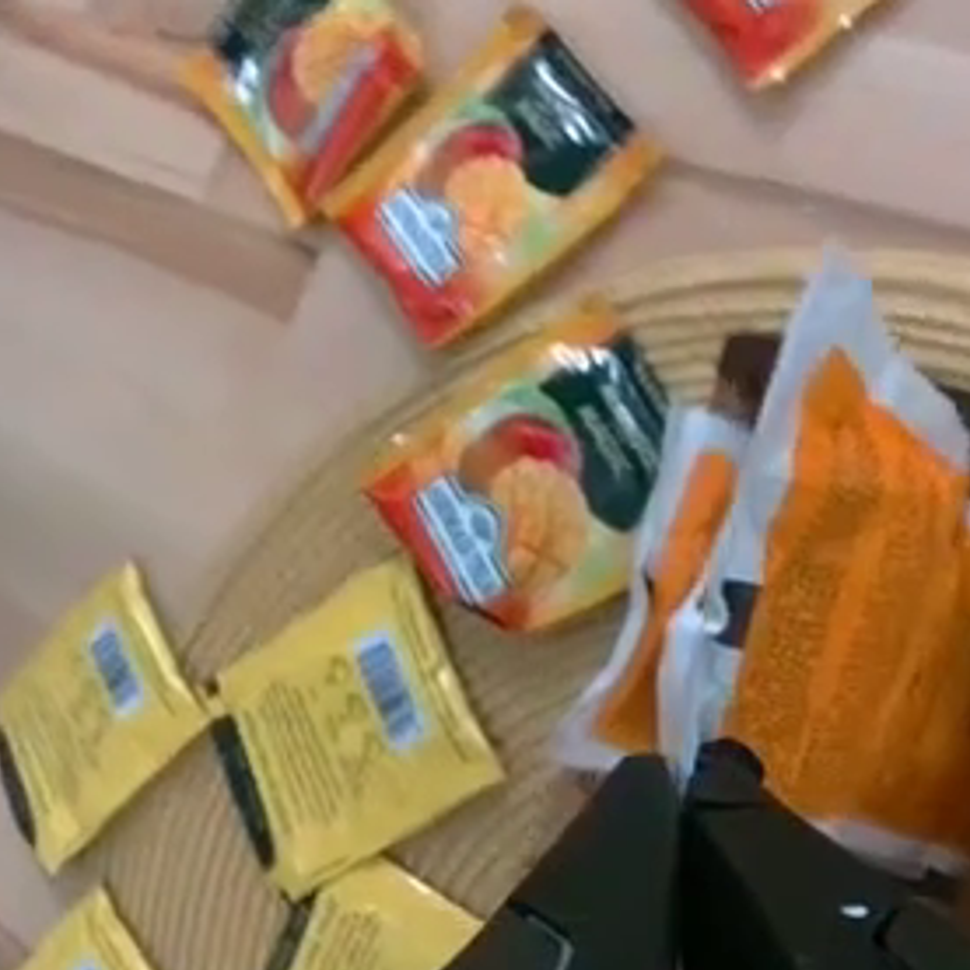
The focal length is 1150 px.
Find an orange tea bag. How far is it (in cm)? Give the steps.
Pixel: (509, 169)
Endpoints: (383, 274), (596, 82)
Size in the image = √((596 − 383)² + (274 − 82)²) = 287 px
Physical size ≈ 7.1 cm
Depth = focal length × physical size / size in the image = 1150 × 7.1 / 287 = 28.4 cm
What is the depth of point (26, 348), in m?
0.361
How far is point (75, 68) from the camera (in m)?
0.366
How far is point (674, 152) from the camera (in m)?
0.270
